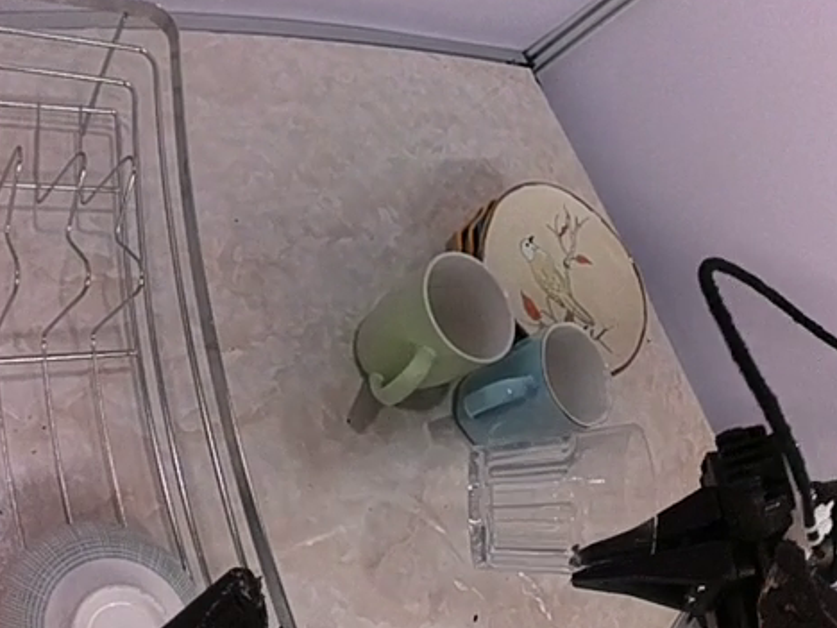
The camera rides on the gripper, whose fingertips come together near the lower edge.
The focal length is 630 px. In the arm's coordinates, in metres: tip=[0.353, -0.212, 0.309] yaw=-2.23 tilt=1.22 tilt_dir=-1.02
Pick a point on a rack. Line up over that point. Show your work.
Rack: at (83, 405)
Spot straight below the gripper: (132, 618)
Gap right in the image ≈ -0.054 m
Gap up in the image ≈ 0.112 m
Image right, in the arm's axes = (cos(yaw), sin(yaw)) = (cos(-2.23), sin(-2.23)) = (-0.612, -0.790)
Image up, in the arm's axes = (-sin(yaw), cos(yaw)) = (0.790, -0.612)
Move = gap right · image right + gap up · image up = -0.054 · (-0.612, -0.790) + 0.112 · (0.790, -0.612) = (0.122, -0.026) m
Goal = tip + move = (0.353, -0.212) + (0.122, -0.026) = (0.475, -0.238) m
Length of the move = √(0.122² + (-0.026)²) = 0.125 m
Already lined up (within 0.02 m)? 0.125 ≥ 0.02, so no
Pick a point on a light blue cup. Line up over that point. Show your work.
Light blue cup: at (548, 390)
Spot straight below the gripper: (132, 618)
Gap right in the image ≈ 0.219 m
Gap up in the image ≈ 0.178 m
Image right, in the arm's axes = (cos(yaw), sin(yaw)) = (cos(-2.23), sin(-2.23)) = (-0.612, -0.790)
Image up, in the arm's axes = (-sin(yaw), cos(yaw)) = (0.790, -0.612)
Move = gap right · image right + gap up · image up = 0.219 · (-0.612, -0.790) + 0.178 · (0.790, -0.612) = (0.007, -0.282) m
Goal = tip + move = (0.353, -0.212) + (0.007, -0.282) = (0.360, -0.494) m
Length of the move = √(0.007² + (-0.282)²) = 0.282 m
Already lined up (within 0.02 m)? 0.282 ≥ 0.02, so no
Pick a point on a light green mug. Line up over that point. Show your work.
Light green mug: at (424, 319)
Spot straight below the gripper: (132, 618)
Gap right in the image ≈ 0.120 m
Gap up in the image ≈ 0.201 m
Image right, in the arm's axes = (cos(yaw), sin(yaw)) = (cos(-2.23), sin(-2.23)) = (-0.612, -0.790)
Image up, in the arm's axes = (-sin(yaw), cos(yaw)) = (0.790, -0.612)
Move = gap right · image right + gap up · image up = 0.120 · (-0.612, -0.790) + 0.201 · (0.790, -0.612) = (0.085, -0.218) m
Goal = tip + move = (0.353, -0.212) + (0.085, -0.218) = (0.438, -0.430) m
Length of the move = √(0.085² + (-0.218)²) = 0.234 m
Already lined up (within 0.02 m)? 0.234 ≥ 0.02, so no
